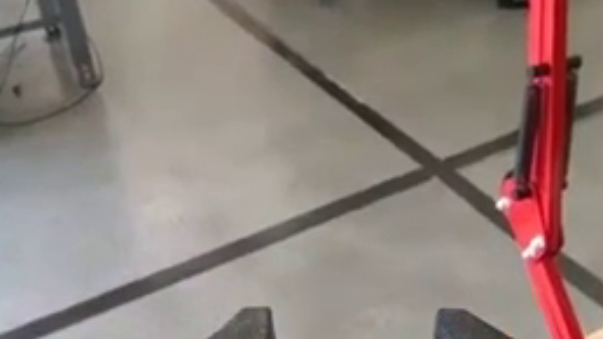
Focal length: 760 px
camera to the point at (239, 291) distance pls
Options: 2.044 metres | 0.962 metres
2.044 metres
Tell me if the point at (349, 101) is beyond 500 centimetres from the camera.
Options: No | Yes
No
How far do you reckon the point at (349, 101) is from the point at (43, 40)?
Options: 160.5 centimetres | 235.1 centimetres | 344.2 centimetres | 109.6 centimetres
160.5 centimetres
